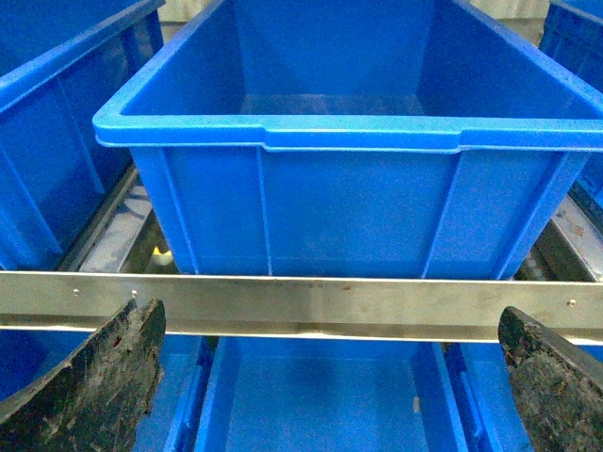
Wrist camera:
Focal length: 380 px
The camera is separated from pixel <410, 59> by 63 centimeters.
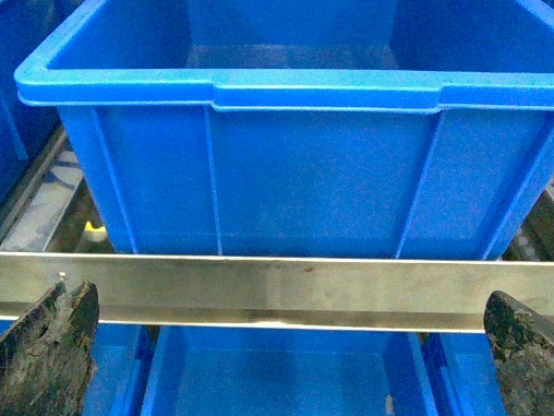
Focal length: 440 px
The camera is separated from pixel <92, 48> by 30 centimeters.
